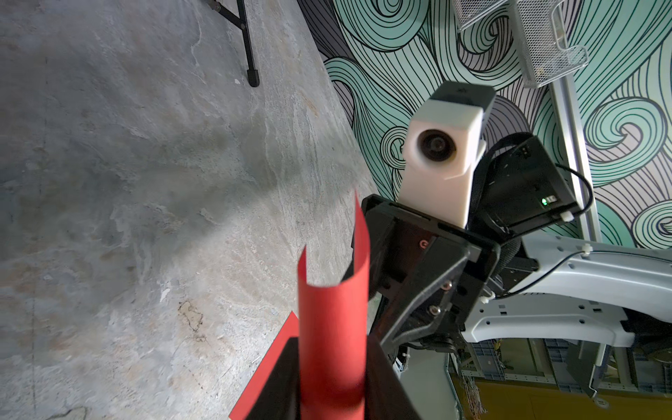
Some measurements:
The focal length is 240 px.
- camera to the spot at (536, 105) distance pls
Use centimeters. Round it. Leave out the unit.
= 50
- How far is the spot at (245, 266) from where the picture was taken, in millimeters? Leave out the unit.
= 276
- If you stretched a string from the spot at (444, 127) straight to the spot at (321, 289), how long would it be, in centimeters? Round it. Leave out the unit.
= 12
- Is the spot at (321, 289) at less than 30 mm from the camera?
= no
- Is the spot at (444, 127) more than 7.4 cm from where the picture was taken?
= yes
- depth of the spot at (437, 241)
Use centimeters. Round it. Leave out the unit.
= 15
